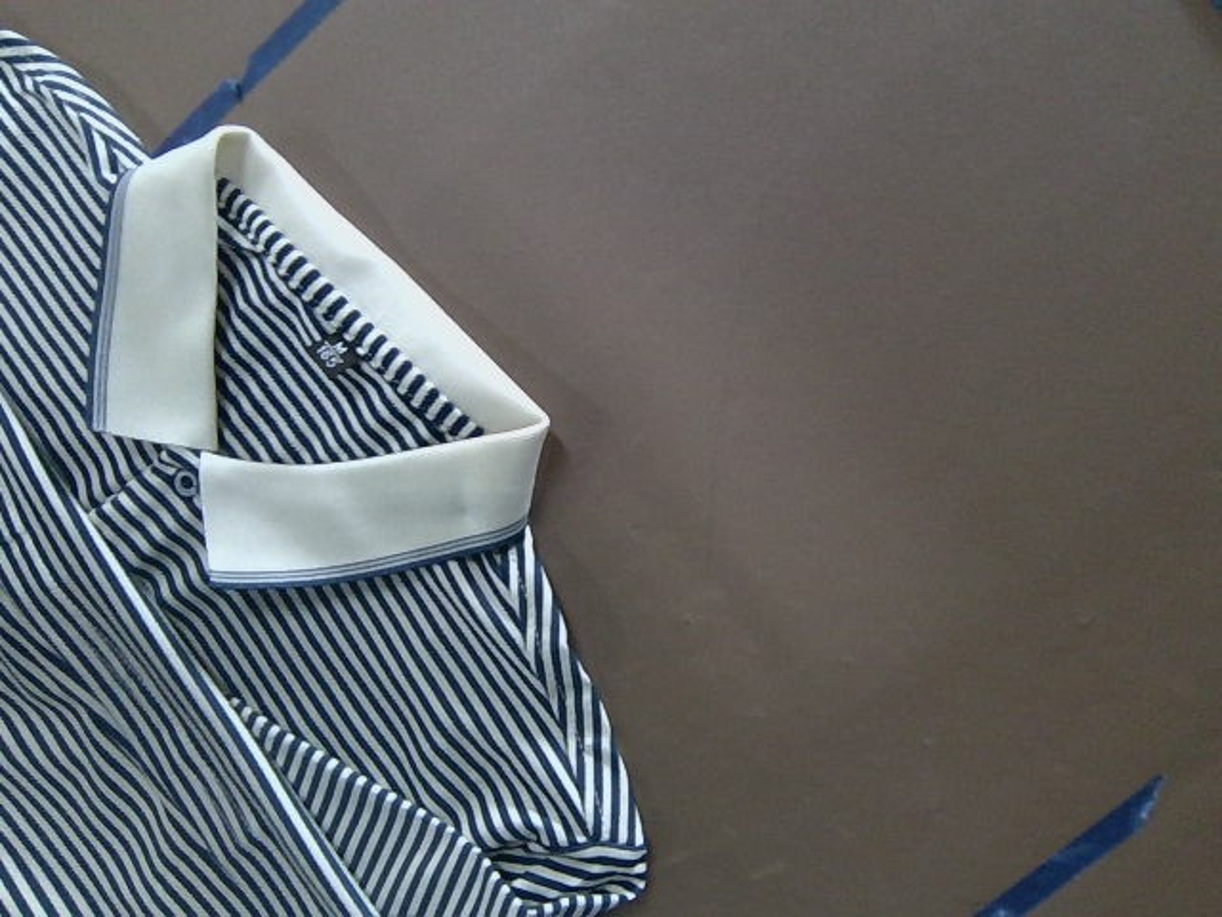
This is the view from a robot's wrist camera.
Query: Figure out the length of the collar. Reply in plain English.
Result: The longest visible dimension of the collar is 17.1 centimeters.
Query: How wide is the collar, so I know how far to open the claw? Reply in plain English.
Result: The width of the collar is 10.5 centimeters.
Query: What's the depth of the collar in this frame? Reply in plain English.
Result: Seen from the camera, the collar lies at a depth of 31.6 centimeters.
